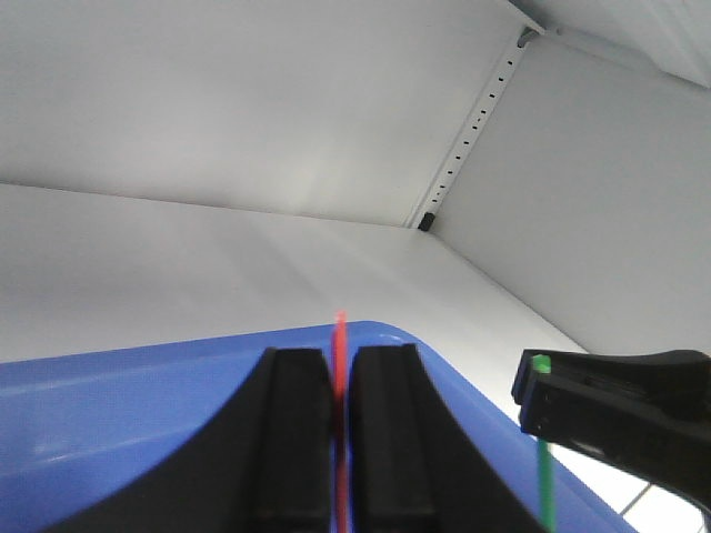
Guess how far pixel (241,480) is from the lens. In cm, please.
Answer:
about 6.6 cm
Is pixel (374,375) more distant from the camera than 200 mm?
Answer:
no
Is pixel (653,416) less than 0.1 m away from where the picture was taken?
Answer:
no
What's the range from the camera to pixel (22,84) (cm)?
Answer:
about 32.7 cm
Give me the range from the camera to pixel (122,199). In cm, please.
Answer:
about 39.6 cm
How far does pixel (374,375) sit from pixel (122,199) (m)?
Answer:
about 0.348 m
